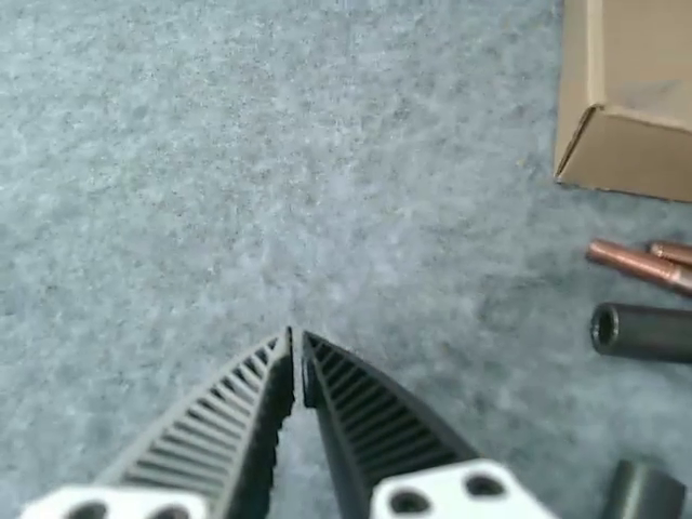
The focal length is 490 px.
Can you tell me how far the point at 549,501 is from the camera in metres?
0.152

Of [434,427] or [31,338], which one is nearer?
[434,427]

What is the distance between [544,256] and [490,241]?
2.0 centimetres

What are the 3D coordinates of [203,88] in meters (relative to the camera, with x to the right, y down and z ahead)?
(-0.062, -0.079, 0.218)

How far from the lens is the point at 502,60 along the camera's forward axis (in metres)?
0.211

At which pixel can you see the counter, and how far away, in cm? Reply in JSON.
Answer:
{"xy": [215, 162], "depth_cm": 20.0}

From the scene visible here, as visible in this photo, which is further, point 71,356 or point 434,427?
point 71,356

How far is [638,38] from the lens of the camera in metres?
0.213

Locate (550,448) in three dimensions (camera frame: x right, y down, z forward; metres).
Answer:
(0.067, 0.059, 0.157)

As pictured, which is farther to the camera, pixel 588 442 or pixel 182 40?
pixel 182 40

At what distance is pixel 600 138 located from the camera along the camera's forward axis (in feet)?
0.575

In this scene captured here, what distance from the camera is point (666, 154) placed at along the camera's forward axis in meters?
0.173

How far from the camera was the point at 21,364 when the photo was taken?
17.9cm

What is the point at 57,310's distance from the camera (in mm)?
184

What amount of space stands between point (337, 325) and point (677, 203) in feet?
0.446

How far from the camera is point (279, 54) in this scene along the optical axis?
0.725 ft

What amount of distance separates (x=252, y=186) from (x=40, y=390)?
0.107 metres
